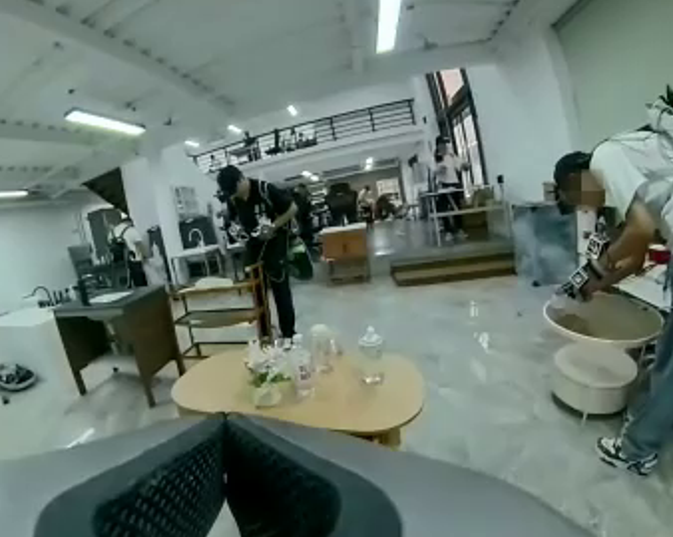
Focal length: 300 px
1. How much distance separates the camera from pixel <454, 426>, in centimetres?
138.7 centimetres
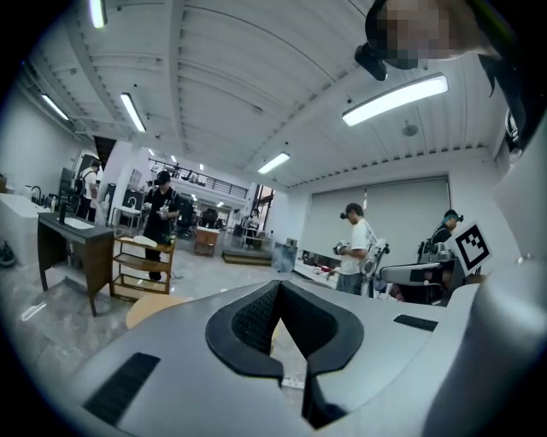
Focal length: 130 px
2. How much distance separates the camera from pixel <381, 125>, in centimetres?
130.0 centimetres
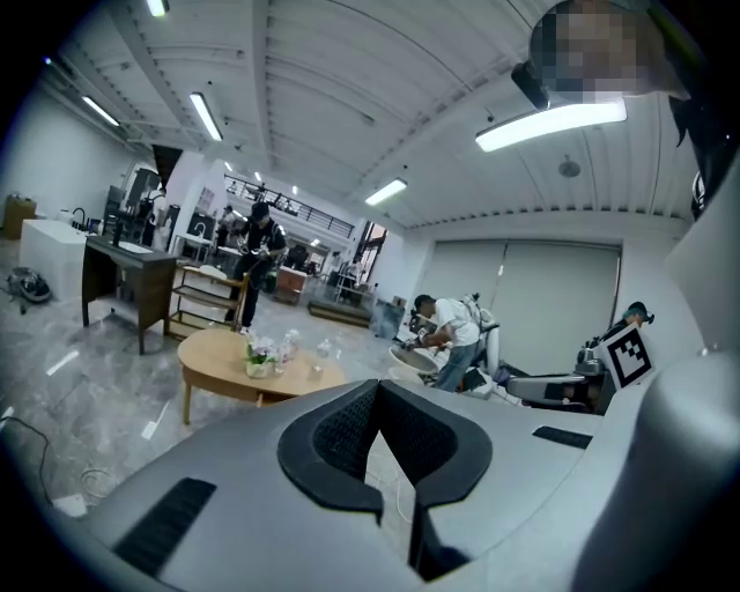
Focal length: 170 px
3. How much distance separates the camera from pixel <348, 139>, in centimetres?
191.3 centimetres
